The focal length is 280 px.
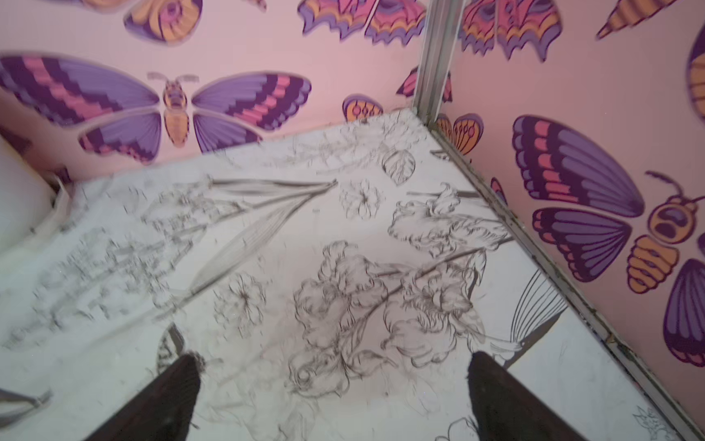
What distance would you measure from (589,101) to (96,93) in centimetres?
55.3

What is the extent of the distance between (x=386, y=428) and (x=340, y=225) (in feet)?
0.611

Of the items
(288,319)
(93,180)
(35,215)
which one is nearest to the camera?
(288,319)

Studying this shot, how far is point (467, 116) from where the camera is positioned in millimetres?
407

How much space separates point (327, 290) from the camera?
0.913 ft

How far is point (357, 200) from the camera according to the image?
35.1 centimetres

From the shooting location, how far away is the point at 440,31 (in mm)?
406

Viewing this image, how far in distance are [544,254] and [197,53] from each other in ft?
1.581

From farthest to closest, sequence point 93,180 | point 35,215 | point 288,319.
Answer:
point 93,180
point 35,215
point 288,319

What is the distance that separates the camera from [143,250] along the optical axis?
305mm

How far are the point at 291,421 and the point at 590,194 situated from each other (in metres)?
0.320

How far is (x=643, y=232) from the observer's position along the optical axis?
0.793ft

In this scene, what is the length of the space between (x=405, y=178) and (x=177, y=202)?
30.5 centimetres

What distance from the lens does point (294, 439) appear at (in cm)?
20.7

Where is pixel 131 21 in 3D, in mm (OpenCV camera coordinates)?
(-262, -220, 302)

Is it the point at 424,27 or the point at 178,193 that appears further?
the point at 424,27

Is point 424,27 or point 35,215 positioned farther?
point 424,27

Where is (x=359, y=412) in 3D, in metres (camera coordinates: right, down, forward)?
(0.004, 0.138, 0.218)

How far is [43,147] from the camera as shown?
1.160 ft

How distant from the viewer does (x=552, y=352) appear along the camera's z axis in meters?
0.247

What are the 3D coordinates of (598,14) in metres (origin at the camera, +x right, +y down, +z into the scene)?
(0.195, -0.153, 0.233)

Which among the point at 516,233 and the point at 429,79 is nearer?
the point at 516,233

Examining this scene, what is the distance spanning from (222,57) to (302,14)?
0.121 meters
